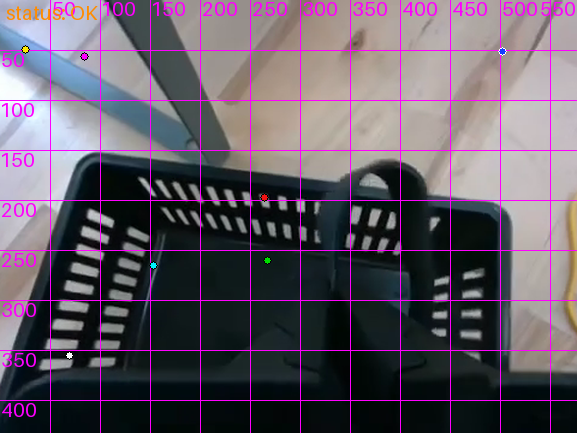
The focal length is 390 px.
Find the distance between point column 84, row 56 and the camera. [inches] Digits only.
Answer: 8.9
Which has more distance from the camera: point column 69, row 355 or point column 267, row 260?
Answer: point column 267, row 260
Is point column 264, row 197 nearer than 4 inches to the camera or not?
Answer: no
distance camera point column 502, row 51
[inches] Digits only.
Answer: 8.0
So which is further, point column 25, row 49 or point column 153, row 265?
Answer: point column 25, row 49
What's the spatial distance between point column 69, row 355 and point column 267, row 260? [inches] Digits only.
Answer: 3.4
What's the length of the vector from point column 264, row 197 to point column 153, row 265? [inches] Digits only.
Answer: 2.6
